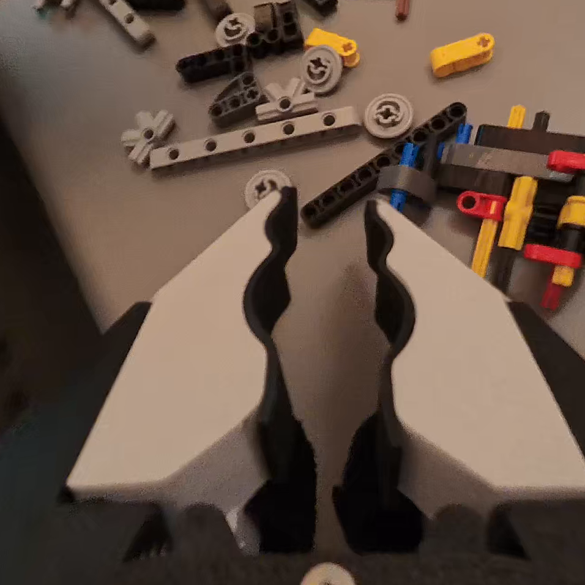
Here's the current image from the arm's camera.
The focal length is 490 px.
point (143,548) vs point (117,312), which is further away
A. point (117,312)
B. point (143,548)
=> A
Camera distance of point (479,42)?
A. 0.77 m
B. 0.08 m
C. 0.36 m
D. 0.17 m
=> D
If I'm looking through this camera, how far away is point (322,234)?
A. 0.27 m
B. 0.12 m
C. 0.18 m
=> C
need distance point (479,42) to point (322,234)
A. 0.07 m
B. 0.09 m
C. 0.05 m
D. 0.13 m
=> B
